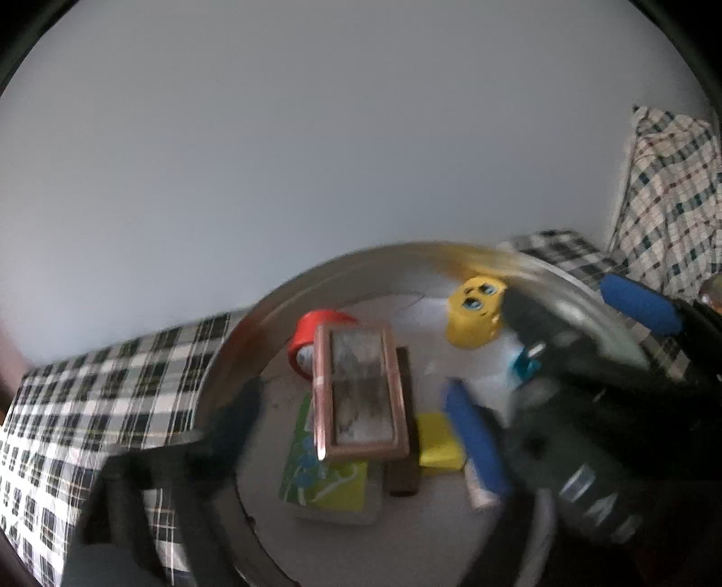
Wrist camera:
> Distance between the round metal tray at x=271, y=307 and the spot at x=307, y=236 please
Give it in m. Round it.
About 0.12 meters
> What depth would a depth sensor at the camera report for the spot at x=401, y=323, in m? Round it.
About 0.25 meters
> Estimate the distance that separates the green packet at x=325, y=474 and the rose-framed box at x=361, y=393. Give it in m. Round it.
About 0.05 meters
> Which one is more distant from the lens: the green packet at x=325, y=474 or the round metal tray at x=271, y=307?
The round metal tray
> Estimate the distance from the camera to the rose-framed box at x=361, y=393. Give it in m. Round it.
About 0.13 meters
